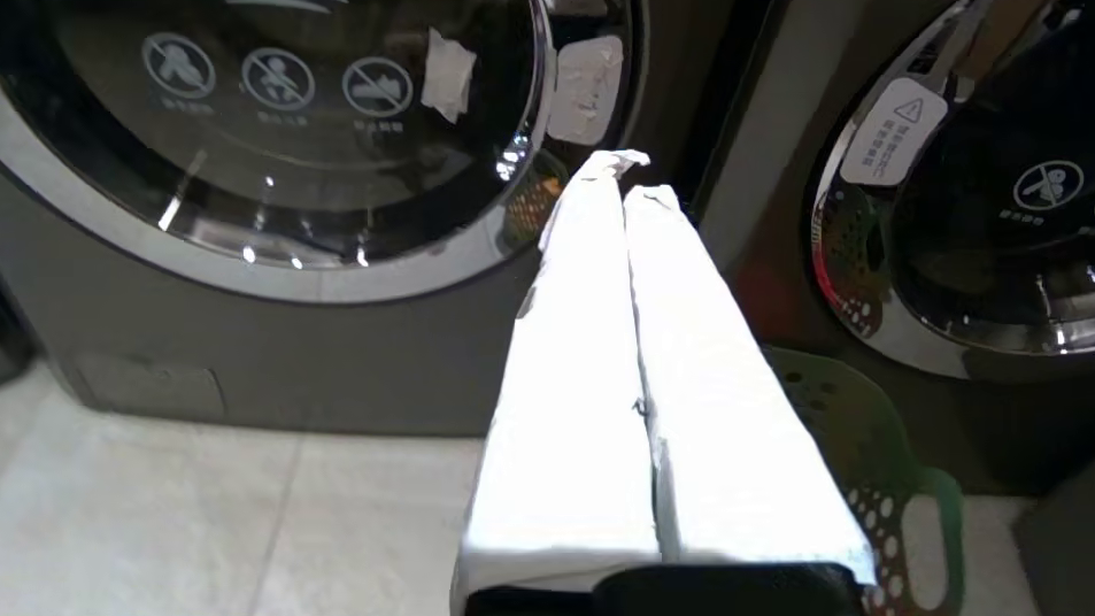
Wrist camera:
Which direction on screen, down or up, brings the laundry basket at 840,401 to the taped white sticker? up
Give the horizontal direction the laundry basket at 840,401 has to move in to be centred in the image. left
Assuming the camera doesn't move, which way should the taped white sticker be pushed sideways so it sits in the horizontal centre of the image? left
